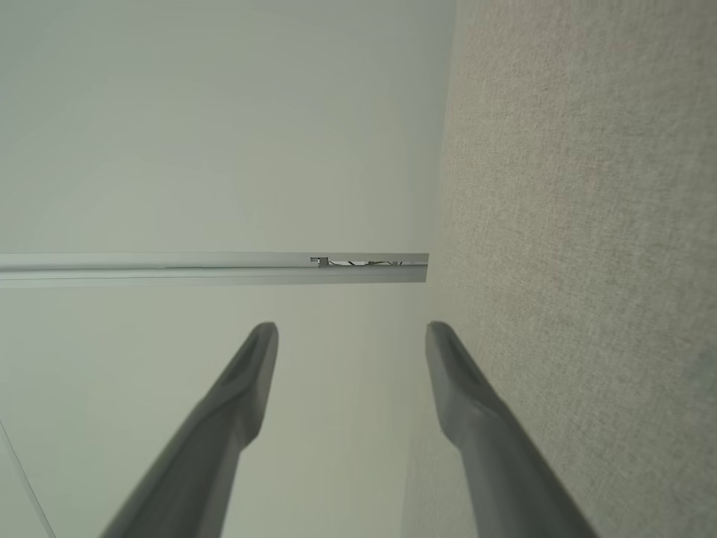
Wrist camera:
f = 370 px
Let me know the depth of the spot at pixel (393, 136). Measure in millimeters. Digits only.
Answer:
684
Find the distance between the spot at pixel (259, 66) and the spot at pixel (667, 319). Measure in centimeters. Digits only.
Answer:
67.2
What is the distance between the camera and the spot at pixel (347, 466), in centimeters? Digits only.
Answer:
89.6
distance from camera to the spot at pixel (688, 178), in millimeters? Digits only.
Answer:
128
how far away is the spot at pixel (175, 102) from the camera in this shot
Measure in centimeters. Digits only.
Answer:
63.4
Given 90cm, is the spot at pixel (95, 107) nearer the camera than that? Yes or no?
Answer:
Yes.
